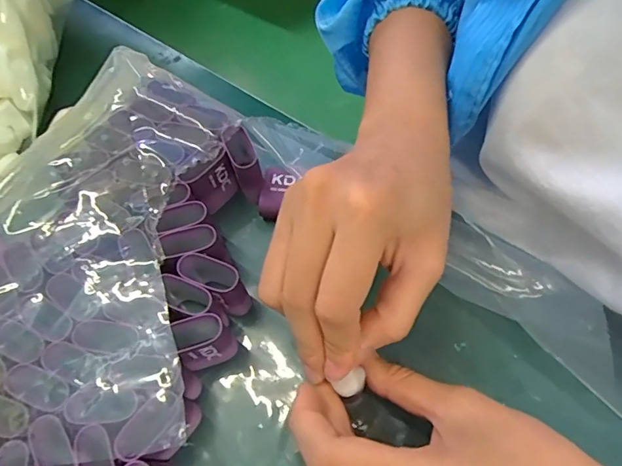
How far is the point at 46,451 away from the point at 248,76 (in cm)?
124.2

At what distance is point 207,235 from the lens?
0.878 feet

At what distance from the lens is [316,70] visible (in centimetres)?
136.4

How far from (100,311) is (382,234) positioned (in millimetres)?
154

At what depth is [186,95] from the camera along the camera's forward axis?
312 mm

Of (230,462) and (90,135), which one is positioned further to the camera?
(90,135)

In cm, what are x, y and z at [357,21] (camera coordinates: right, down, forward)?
(3.2, -14.4, 32.8)

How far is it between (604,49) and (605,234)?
77 millimetres

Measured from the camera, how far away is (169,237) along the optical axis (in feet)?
0.879

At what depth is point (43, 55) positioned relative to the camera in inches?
14.53

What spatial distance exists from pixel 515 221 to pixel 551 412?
0.366 ft

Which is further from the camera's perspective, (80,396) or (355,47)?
(355,47)

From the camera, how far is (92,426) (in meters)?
0.224

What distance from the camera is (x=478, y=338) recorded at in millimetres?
266

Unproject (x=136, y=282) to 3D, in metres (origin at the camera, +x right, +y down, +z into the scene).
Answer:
(-0.091, 0.026, 0.252)

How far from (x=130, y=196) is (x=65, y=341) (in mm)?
86

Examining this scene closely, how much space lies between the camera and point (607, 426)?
24.6cm

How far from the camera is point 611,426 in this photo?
24.5cm

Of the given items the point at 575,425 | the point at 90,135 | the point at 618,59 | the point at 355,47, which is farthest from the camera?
the point at 355,47

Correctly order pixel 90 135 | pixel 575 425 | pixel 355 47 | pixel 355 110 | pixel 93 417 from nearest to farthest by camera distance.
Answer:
pixel 93 417 < pixel 575 425 < pixel 90 135 < pixel 355 47 < pixel 355 110

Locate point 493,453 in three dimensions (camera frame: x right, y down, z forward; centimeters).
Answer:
(6.9, 8.4, 18.3)

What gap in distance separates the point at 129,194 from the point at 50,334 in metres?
0.086

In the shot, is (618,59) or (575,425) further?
(575,425)
